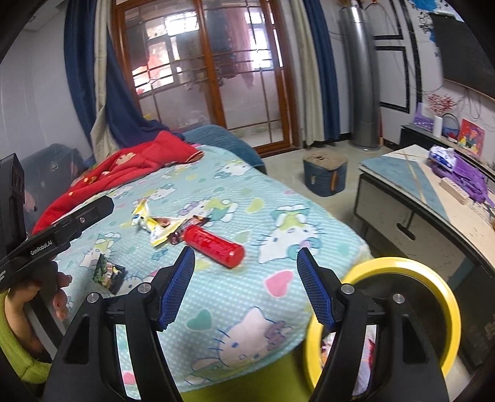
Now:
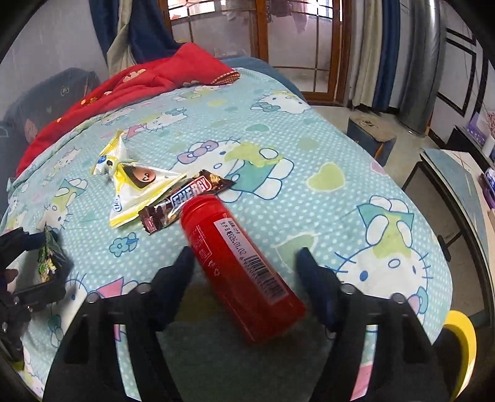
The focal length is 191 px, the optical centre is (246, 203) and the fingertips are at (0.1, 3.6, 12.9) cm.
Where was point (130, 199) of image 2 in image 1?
[161, 232]
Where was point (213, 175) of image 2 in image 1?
[199, 216]
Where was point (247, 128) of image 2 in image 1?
[213, 191]
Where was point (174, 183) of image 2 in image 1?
[181, 222]
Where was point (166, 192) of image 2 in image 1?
[179, 226]
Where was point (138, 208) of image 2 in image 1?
[166, 235]
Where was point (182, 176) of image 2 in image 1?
[184, 219]
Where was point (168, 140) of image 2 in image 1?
[169, 204]
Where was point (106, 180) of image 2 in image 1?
[136, 230]
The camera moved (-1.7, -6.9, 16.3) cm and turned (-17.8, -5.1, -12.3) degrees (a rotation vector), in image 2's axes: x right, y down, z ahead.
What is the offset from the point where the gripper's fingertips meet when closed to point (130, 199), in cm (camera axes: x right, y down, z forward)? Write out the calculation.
Match in image 1: (161, 232)
Lens distortion: noticeable, but triangulation still works here
Corrected for the turn = (161, 232) rotated by (17.8, 5.1, 12.3) degrees = (182, 156)
Disparity in x = 182 − 130 = 52 px
Pixels from centre = 182 − 246 = -64 px
Depth = (focal length × move right − pixels from centre × move ahead) / disparity = (191 × (-1.7) − (-64) × 16.3) / 52 = (-324.7 − (-1043.2)) / 52 = 718.5 / 52 = 13.8 cm
Right of the camera ≈ -9.6 cm
Down from the camera ≈ -0.3 cm
Offset = (right, down, depth) − fingertips = (-9.6, -0.3, 13.8) − (0.1, 3.6, 12.9) = (-9.7, -3.9, 0.9) cm
Is that point where the fingertips would close? no
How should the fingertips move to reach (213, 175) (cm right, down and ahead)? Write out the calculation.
Match in image 1: (199, 216)
Lens distortion: small
Corrected for the turn = (199, 216) rotated by (17.8, 5.1, 12.3) degrees = (220, 148)
Disparity in y = 148 − 175 = -27 px
Pixels from centre = 148 − 203 = -55 px
Depth = (focal length × move down − pixels from centre × move ahead) / disparity = (191 × (-6.9) − (-55) × 16.3) / (-27) = (-1317.9 − (-896.5)) / (-27) = -421.4 / (-27) = 15.6 cm
Right of the camera = (x − centre x) × depth / focal length = (213 − 246) × 15.6 / 191 = -2.7 cm
Down from the camera = (y − centre y) × depth / focal length = (175 − 203) × 15.6 / 191 = -2.3 cm
Offset = (right, down, depth) − fingertips = (-2.7, -2.3, 15.6) − (0.1, 3.6, 12.9) = (-2.8, -5.9, 2.7) cm
Is that point where the fingertips would close? no
